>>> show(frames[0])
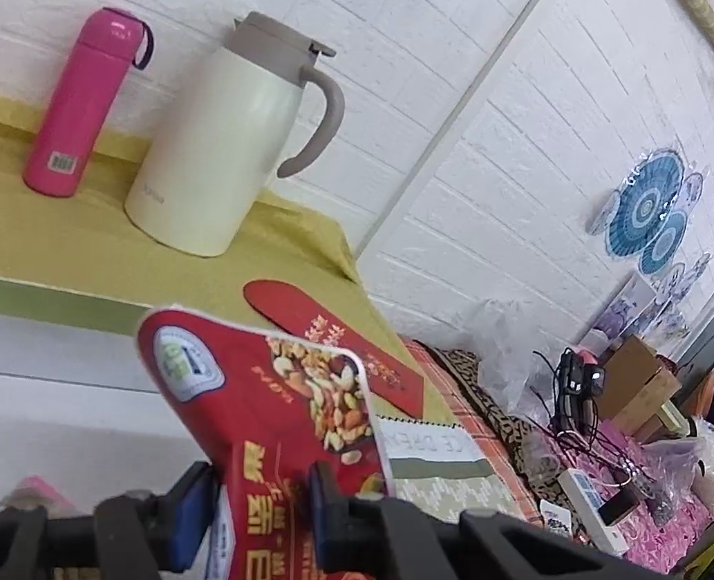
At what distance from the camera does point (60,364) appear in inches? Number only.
10.3

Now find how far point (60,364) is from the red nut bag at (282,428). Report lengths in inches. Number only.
7.7

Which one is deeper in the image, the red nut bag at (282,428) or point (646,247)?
point (646,247)

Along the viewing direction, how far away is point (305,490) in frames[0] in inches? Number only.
4.9

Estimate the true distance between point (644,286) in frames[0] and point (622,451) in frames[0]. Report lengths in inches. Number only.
20.0

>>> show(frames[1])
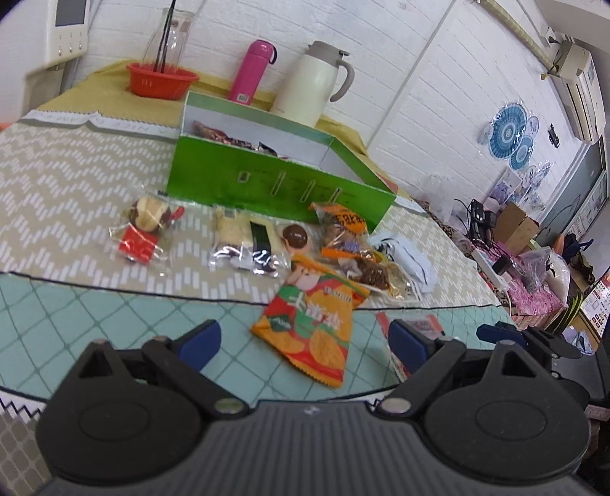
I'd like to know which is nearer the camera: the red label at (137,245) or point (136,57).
red label at (137,245)

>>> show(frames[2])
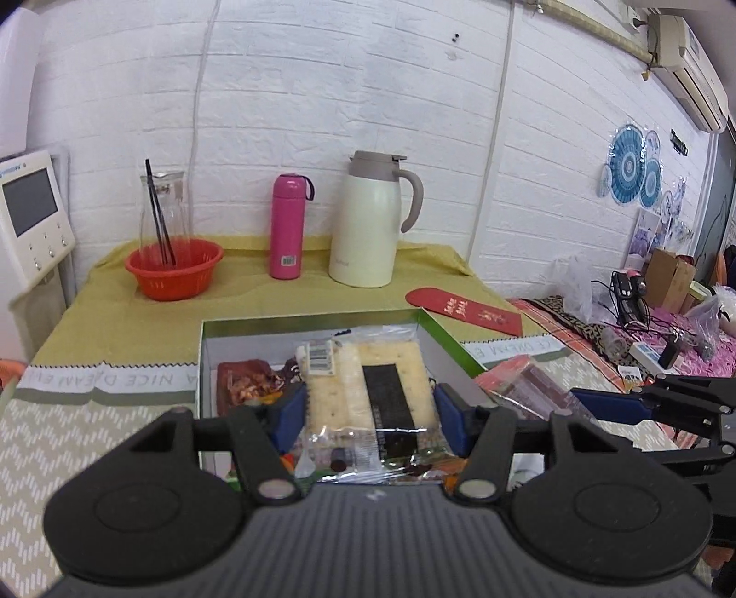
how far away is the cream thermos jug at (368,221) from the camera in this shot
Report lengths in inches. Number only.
24.2

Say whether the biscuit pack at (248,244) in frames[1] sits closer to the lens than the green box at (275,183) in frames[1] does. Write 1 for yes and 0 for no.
1

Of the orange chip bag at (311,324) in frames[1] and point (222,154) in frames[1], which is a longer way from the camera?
point (222,154) in frames[1]

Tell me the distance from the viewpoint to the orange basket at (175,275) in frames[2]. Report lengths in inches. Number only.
17.9

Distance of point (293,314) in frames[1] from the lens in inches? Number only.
8.0

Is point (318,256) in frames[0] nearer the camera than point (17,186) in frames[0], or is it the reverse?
point (17,186) in frames[0]

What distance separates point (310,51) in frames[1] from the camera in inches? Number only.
23.0

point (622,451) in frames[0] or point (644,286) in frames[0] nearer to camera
point (622,451) in frames[0]

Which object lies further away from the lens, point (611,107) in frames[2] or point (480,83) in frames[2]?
point (611,107) in frames[2]

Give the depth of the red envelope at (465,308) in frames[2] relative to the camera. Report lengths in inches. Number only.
25.0

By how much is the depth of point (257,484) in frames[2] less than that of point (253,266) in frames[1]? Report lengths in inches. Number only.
6.7

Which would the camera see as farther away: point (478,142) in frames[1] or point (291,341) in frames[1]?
point (478,142) in frames[1]

